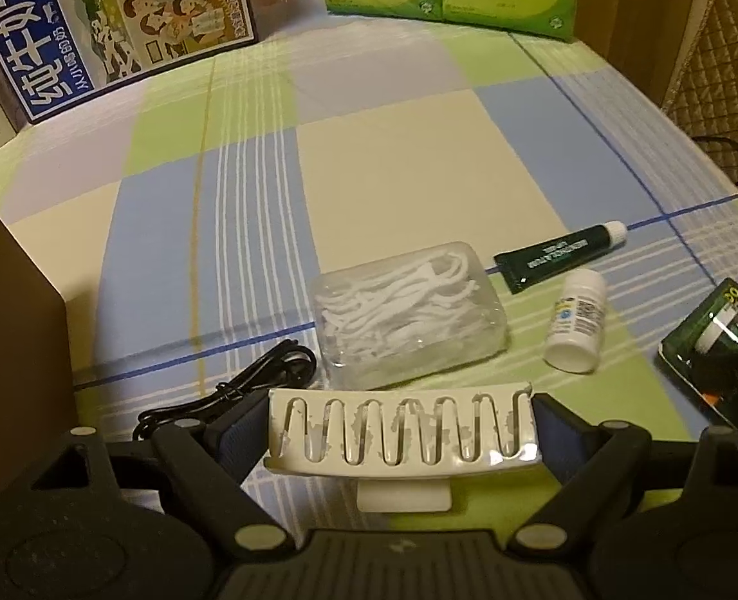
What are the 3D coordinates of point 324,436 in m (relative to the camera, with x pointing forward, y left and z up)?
(0.137, 0.013, -0.040)

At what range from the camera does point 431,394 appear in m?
0.143

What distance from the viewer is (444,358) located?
0.224 metres

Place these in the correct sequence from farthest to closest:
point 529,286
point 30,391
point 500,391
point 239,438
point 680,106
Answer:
1. point 680,106
2. point 529,286
3. point 30,391
4. point 500,391
5. point 239,438

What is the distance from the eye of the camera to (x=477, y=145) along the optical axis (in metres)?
0.320

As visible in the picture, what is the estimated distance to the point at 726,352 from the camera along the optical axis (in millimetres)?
167

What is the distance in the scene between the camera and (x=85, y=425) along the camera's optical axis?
0.227 m

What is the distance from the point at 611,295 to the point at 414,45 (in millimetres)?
309

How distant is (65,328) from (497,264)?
10.54 inches

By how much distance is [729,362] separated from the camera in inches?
6.46

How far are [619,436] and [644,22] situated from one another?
34.99 inches

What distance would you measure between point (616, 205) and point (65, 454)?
313 mm

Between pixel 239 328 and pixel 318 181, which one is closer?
pixel 239 328

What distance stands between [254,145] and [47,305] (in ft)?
0.624

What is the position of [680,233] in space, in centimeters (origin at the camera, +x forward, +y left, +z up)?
(26.2, -20.2, 4.2)

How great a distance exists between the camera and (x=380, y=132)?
336 millimetres

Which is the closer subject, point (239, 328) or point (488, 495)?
point (488, 495)

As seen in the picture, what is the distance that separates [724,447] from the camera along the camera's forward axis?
0.074 meters

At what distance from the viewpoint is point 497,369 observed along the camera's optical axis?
0.745 feet

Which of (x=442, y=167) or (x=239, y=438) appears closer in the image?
(x=239, y=438)

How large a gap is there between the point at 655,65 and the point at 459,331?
872mm

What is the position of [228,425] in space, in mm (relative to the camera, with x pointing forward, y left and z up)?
(115, 36, -32)

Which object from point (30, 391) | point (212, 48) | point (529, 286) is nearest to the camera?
point (30, 391)
